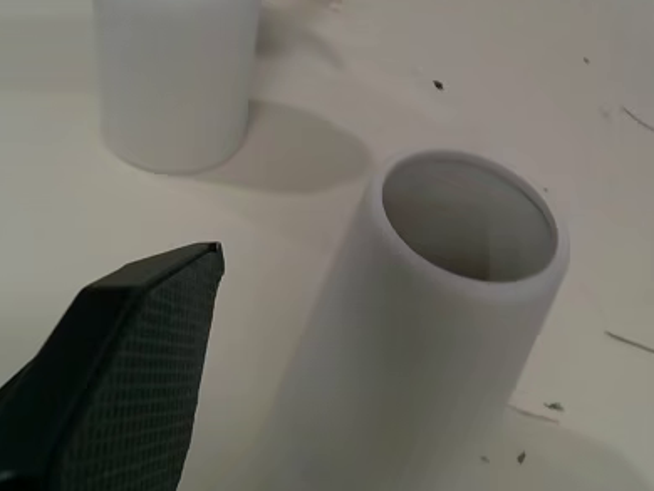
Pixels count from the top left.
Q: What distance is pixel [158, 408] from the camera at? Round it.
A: 3 in or so.
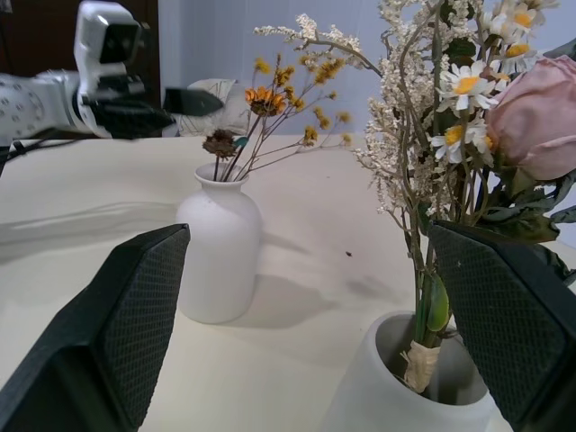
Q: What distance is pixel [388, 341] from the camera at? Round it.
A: 7 in or so.
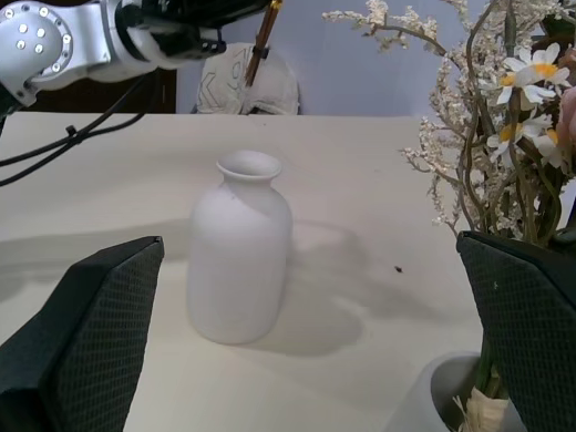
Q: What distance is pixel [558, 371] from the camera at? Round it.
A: 3 in or so.
